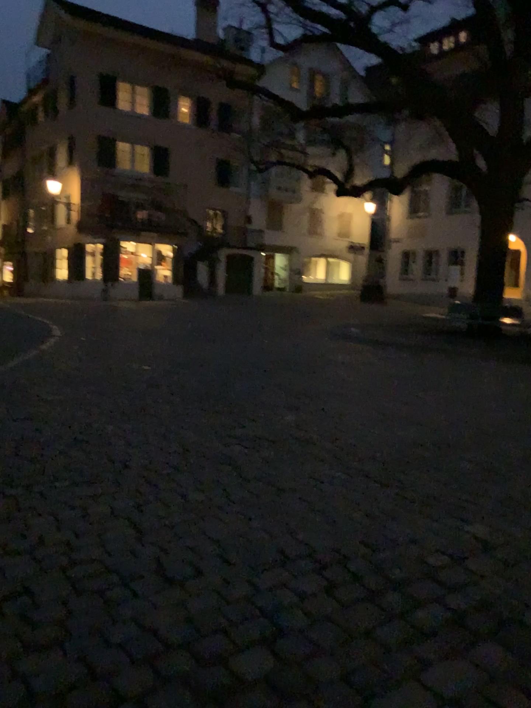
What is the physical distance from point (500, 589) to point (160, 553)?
150cm

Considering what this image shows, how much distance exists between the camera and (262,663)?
76.2 inches

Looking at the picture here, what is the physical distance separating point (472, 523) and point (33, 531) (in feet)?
7.48

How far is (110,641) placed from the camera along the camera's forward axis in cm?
201

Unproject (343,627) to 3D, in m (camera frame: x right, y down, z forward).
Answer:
(0.29, 1.05, 2.17)

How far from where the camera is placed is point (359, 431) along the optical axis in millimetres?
4910

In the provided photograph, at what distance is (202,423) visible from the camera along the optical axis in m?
4.91

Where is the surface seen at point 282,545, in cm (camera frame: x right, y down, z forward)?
(9, 96, 279)

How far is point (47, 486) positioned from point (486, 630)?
2.43 meters

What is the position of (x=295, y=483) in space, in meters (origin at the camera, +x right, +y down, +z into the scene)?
(0.20, 0.86, 3.62)

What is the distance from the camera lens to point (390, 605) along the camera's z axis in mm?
2324

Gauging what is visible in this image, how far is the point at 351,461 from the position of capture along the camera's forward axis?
4.10 metres

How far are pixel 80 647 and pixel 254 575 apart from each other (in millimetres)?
780

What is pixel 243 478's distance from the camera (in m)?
3.67

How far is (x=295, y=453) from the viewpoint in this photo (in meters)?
4.23

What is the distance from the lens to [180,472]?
146 inches

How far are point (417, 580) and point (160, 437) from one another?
8.06 feet
